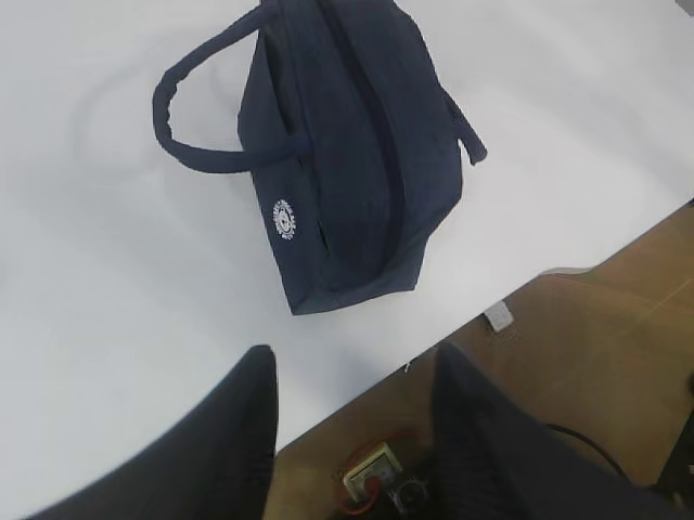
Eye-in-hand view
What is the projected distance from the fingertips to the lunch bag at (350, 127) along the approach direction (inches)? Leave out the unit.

10.4

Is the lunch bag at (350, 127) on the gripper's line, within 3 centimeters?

yes

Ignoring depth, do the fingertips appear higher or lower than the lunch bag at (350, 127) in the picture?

lower

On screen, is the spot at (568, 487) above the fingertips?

no

